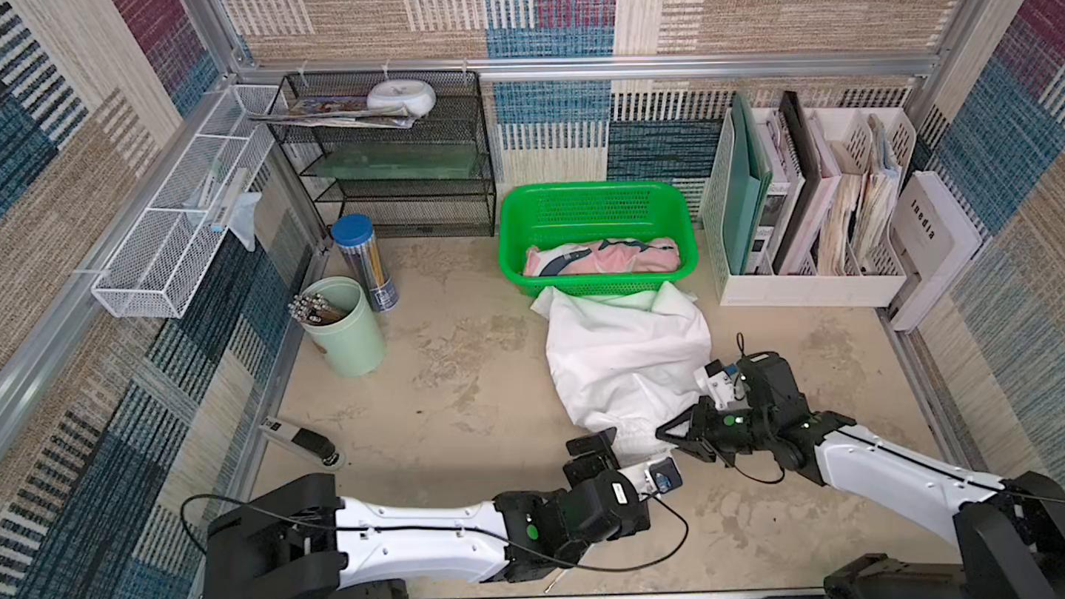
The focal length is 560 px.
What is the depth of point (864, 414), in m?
0.955
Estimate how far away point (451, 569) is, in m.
0.515
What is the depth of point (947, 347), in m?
0.989
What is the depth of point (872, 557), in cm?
67.9
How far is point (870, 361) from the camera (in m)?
1.013
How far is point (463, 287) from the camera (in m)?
1.140
